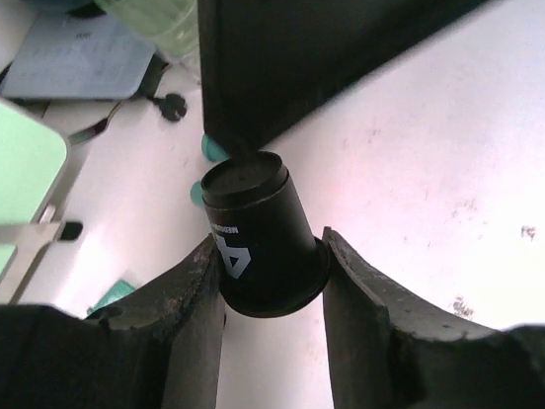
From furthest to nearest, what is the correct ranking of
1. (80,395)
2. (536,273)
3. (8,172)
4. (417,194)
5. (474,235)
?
(8,172) → (417,194) → (474,235) → (536,273) → (80,395)

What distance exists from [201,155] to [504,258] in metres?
0.27

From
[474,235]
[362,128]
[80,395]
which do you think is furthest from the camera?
[362,128]

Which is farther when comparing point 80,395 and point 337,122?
point 337,122

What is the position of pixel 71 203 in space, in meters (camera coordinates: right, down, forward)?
(-0.237, -0.002, 0.444)

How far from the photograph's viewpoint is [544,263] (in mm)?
246

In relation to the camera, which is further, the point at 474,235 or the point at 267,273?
the point at 474,235

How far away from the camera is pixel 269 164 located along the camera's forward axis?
4.32 inches

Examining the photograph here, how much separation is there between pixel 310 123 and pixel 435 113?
10.3cm

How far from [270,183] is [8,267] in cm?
38.7

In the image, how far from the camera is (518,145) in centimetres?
27.5

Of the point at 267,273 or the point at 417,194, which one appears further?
the point at 417,194

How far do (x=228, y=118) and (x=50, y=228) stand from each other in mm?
388

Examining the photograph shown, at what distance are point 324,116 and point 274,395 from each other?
230 millimetres

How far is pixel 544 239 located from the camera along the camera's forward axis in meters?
0.25

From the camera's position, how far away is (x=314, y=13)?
0.221 ft

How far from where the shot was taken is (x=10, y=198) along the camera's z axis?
370mm

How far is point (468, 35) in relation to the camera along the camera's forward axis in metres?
0.32

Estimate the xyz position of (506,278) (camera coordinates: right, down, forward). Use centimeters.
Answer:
(14.8, 4.7, 25.1)

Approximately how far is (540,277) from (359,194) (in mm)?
127

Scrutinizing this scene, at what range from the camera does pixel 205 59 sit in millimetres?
73

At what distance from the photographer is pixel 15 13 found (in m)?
0.52

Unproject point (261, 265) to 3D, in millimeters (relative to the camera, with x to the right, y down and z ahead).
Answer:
(-3, 17, 108)
